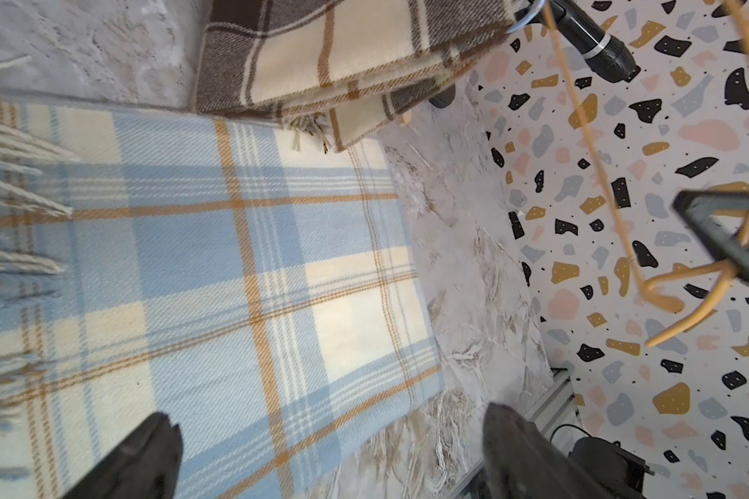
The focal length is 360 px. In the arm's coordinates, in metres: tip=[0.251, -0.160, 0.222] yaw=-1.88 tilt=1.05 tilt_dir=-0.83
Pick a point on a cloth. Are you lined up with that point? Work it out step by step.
Cloth: at (362, 4)
Spot straight below the gripper: (136, 397)
Gap right in the picture ≈ 0.073 m
Gap up in the picture ≈ 0.253 m
Picture right, in the arm's axes = (cos(yaw), sin(yaw)) = (cos(-1.88), sin(-1.88)) = (-0.304, -0.953)
Picture up, in the arm's axes = (-sin(yaw), cos(yaw)) = (0.953, -0.304)
Move = gap right × picture right + gap up × picture up = 0.073 × (-0.304, -0.953) + 0.253 × (0.953, -0.304) = (0.219, -0.146) m
New position = tip + move = (0.251, -0.160) + (0.219, -0.146) = (0.470, -0.306) m
Distance to move = √(0.219² + (-0.146)²) = 0.263 m
Lined up (within 0.02 m)? 0.263 ≥ 0.02, so no
